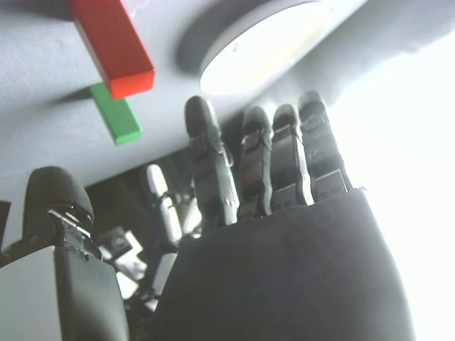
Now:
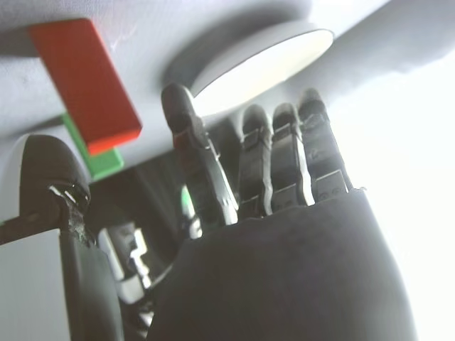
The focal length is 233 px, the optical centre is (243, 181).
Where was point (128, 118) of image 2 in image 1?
[143, 63]
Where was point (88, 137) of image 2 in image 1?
[112, 76]
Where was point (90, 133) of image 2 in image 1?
[113, 73]
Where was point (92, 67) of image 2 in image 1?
[115, 22]
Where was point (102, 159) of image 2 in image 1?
[123, 125]
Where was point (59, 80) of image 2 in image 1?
[90, 31]
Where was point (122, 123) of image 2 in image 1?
[139, 67]
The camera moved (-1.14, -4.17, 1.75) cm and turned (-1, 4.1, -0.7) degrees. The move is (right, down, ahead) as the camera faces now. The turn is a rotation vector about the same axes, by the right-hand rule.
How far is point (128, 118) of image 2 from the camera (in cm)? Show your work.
Same point in image 1: (143, 63)
Lens distortion: small
With the camera's turn undone = (143, 63) rotated by (1, -4.1, 0.7) degrees = (123, 52)
Parallax in y = 52 - 118 = -66 px
Pixels from centre = 52 - 181 = -129 px
Depth = (focal length * move down - pixels from centre * move ahead) / parallax = (233 * (-4.17) - (-129) * 1.75) / (-66) = (-971.61 - (-225.75)) / (-66) = -745.86 / (-66) = 11.3 cm
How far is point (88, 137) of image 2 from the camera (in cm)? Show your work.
Same point in image 1: (112, 76)
Lens distortion: small
With the camera's turn undone = (112, 76) rotated by (1, -4.1, 0.7) degrees = (89, 64)
Parallax in y = 64 - 137 = -73 px
Pixels from centre = 64 - 181 = -117 px
Depth = (focal length * move down - pixels from centre * move ahead) / parallax = (233 * (-4.17) - (-117) * 1.75) / (-73) = (-971.61 - (-204.75)) / (-73) = -766.86 / (-73) = 10.5 cm
